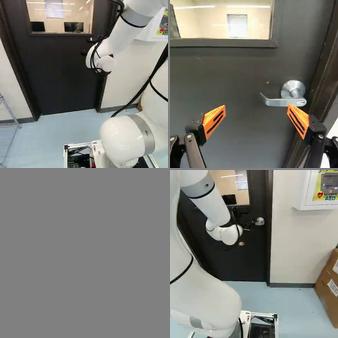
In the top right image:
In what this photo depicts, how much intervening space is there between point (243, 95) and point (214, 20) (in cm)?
23.7

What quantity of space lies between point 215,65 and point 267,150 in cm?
50.7

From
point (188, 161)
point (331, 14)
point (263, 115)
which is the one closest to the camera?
point (188, 161)

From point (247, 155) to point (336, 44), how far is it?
630 mm

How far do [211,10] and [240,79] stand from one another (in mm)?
199

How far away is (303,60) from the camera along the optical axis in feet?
0.867

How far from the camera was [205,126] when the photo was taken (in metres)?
0.118

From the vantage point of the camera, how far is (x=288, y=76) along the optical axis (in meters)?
0.284

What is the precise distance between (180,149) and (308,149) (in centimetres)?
41.6

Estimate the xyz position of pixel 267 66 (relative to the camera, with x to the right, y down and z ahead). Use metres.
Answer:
(0.043, -0.056, 0.271)

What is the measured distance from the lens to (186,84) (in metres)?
0.297

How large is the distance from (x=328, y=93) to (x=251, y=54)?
0.249 m

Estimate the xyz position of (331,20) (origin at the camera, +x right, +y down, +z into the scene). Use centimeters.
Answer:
(20.4, -16.6, 21.6)

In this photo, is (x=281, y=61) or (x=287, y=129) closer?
(x=281, y=61)

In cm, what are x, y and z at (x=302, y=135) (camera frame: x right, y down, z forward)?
(7.4, 7.8, 12.3)

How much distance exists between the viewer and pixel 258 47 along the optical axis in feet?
0.820

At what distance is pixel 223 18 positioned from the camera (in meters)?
0.232

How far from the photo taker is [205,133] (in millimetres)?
117

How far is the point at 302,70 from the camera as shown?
0.905ft

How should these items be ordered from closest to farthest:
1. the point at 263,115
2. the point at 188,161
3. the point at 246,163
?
the point at 188,161, the point at 263,115, the point at 246,163

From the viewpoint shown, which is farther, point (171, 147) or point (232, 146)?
point (232, 146)

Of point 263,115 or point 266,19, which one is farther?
point 263,115

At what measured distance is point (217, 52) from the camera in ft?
0.838
